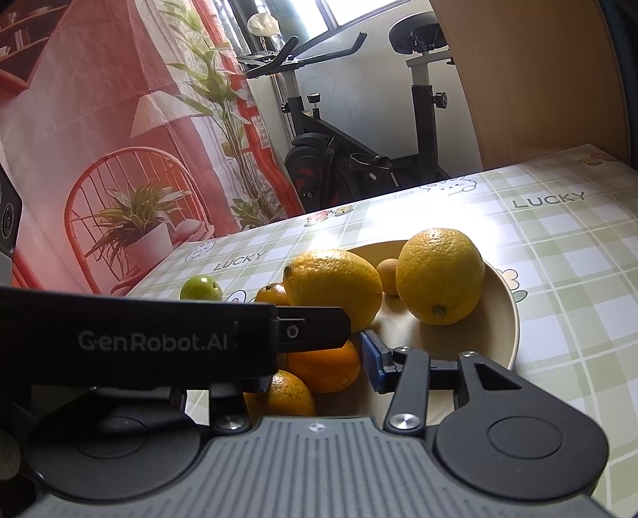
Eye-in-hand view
Please estimate how far the spot at column 335, row 352 lies from the spot at column 169, row 48. I need it in cm.
109.2 cm
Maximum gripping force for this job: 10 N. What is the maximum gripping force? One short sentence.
The maximum gripping force is 10 N.
Of the two, the black bar at column 160, row 339 and the spot at column 316, row 153, which is closest to the camera?
the black bar at column 160, row 339
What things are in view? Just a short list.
Fruit, plate, tablecloth, exercise bike, gripper
Say how far the black bar at column 160, row 339 is from the spot at column 168, row 60. I need it in cm.
106.5 cm
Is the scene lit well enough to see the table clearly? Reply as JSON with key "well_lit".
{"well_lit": true}
What is the depth value of the spot at column 335, row 352? I need it in cm.
15.1 cm
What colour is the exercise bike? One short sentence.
The exercise bike is black.
